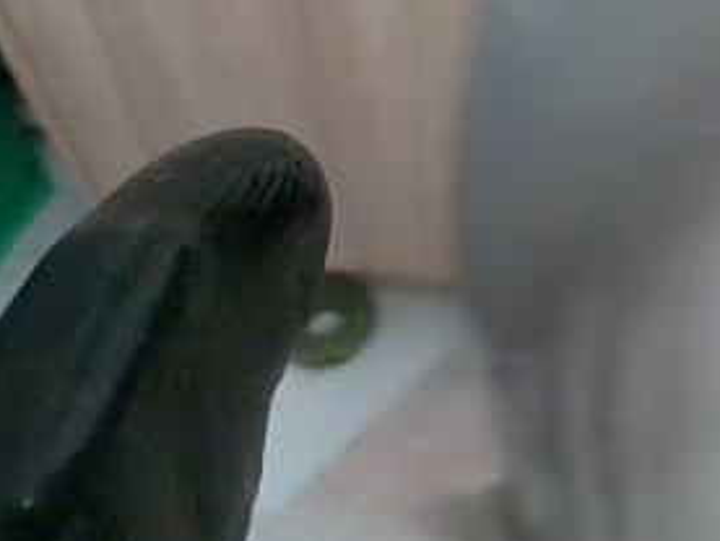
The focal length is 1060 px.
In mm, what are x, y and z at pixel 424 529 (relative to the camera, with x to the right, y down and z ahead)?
(52, 199, 837)

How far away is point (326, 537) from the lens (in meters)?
0.850

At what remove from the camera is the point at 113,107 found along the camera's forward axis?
0.816m

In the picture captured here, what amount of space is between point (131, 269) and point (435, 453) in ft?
2.690

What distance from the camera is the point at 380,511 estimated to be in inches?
33.58

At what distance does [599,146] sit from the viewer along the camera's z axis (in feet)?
0.286

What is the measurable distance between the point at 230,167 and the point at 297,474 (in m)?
0.816

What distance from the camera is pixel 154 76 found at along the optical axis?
2.548 ft

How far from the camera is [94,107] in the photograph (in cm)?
82.1

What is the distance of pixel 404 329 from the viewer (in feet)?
3.126

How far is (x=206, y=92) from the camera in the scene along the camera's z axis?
0.774m

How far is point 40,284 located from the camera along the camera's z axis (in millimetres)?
76

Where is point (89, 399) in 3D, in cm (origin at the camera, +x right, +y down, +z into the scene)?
(-1.5, 0.7, 6.5)

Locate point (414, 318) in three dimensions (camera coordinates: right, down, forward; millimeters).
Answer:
(51, 43, 959)
